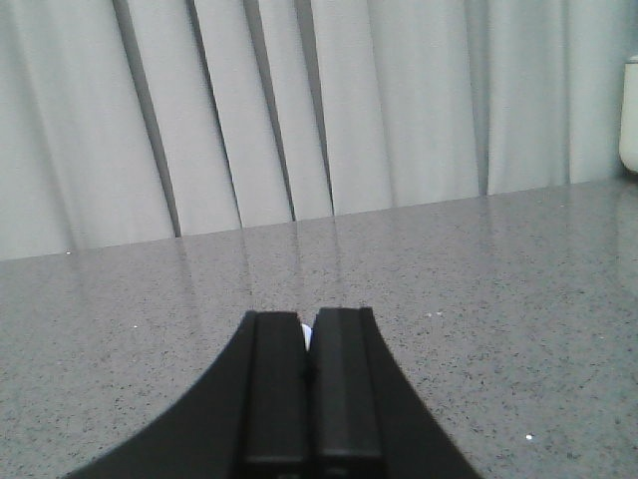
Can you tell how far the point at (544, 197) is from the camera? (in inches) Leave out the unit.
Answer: 27.8
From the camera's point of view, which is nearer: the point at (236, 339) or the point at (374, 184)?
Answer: point at (236, 339)
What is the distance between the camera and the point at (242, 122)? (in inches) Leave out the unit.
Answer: 28.0
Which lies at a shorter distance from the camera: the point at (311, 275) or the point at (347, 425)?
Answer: point at (347, 425)
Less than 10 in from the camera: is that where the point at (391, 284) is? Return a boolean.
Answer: false
